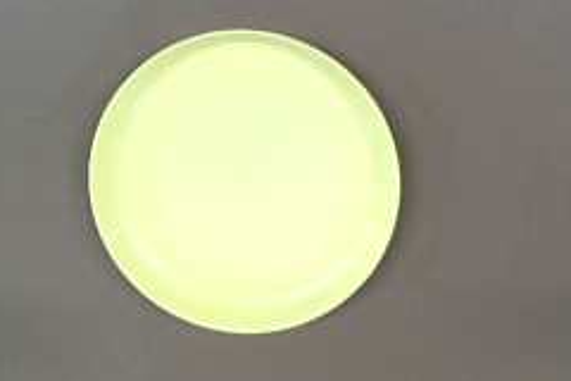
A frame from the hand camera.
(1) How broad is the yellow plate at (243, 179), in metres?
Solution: 0.186 m
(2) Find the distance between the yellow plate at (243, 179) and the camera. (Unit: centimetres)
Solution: 56.2 cm
